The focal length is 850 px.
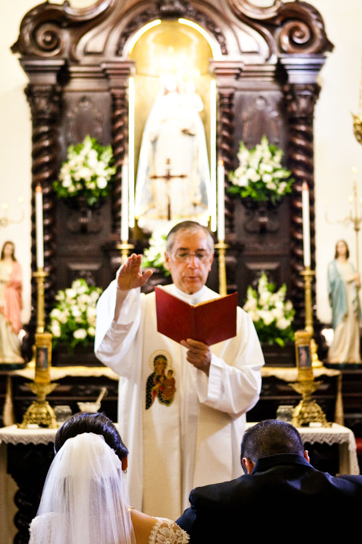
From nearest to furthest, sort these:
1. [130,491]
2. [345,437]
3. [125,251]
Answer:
[130,491], [345,437], [125,251]

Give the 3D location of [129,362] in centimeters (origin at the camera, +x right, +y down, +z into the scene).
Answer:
(-27, 47, 447)

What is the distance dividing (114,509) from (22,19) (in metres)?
6.58

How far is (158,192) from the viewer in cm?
849

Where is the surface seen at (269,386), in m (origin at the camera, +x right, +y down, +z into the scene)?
(0.78, 1.00, 7.52)

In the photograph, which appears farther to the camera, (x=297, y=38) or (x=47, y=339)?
(x=297, y=38)

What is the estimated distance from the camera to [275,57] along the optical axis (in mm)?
8507

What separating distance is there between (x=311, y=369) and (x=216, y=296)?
118cm

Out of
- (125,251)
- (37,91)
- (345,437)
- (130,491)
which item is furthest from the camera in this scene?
(37,91)

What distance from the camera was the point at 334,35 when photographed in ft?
30.4

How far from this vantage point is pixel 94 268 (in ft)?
27.8

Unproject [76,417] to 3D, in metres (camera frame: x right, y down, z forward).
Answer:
(-0.38, 0.52, 3.07)

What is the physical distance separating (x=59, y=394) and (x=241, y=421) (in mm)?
3406

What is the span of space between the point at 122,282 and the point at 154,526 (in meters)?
1.49

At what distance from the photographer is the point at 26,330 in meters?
8.37

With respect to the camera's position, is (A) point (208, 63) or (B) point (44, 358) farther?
(A) point (208, 63)

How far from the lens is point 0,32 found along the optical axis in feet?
30.5

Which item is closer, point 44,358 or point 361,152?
point 44,358

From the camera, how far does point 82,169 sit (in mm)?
8247

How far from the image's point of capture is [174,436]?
4.40 m

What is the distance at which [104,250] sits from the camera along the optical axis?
27.8 ft

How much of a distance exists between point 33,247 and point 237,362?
4.39 m

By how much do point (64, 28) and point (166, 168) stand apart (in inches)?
69.6
